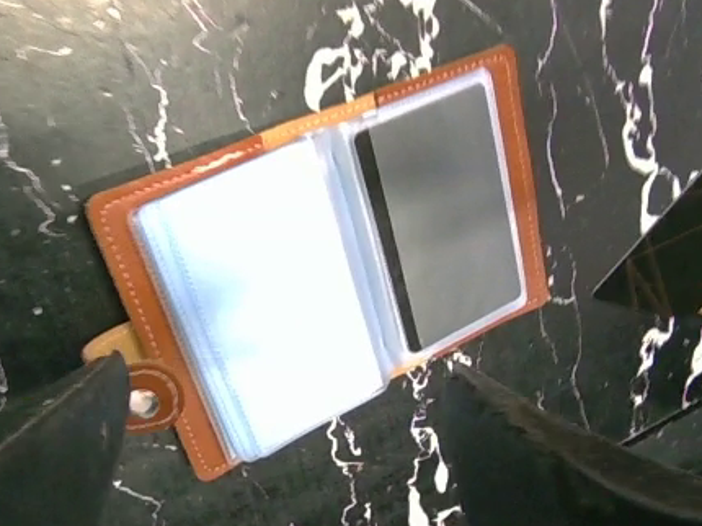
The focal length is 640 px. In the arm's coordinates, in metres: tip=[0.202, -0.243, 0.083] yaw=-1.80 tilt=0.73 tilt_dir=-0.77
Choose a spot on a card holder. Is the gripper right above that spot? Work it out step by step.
Card holder: at (322, 255)
Going straight down, the gripper lands at: (210, 314)
Offset right in the picture: about 0.039 m
Offset up in the picture: about 0.015 m
Picture right, in the arm's axes = (cos(yaw), sin(yaw)) = (cos(-1.80), sin(-1.80)) = (-0.227, -0.974)
Picture up, in the arm's axes = (-sin(yaw), cos(yaw)) = (0.974, -0.227)
Move = offset right * picture right + offset up * picture up = 0.039 * (-0.227, -0.974) + 0.015 * (0.974, -0.227) = (0.006, -0.041) m
New position = tip + move = (0.202, -0.243) + (0.006, -0.041) = (0.208, -0.284) m
Length of the move = sqrt(0.006^2 + (-0.041)^2) = 0.041 m
Lined up (within 0.02 m)? 0.041 >= 0.02, so no
